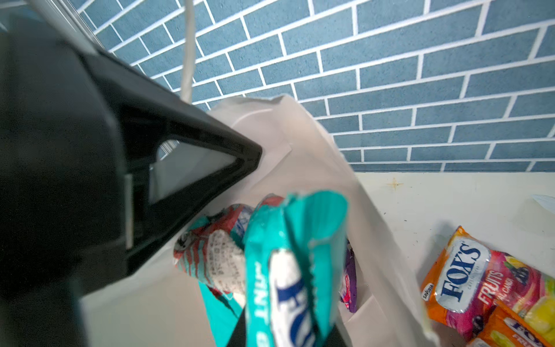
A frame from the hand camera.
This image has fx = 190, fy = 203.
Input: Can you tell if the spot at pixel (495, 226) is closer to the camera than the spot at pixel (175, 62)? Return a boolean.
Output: True
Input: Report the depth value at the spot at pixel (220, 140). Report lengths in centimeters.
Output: 8.7
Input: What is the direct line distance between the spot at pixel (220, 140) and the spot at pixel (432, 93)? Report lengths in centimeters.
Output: 38.7
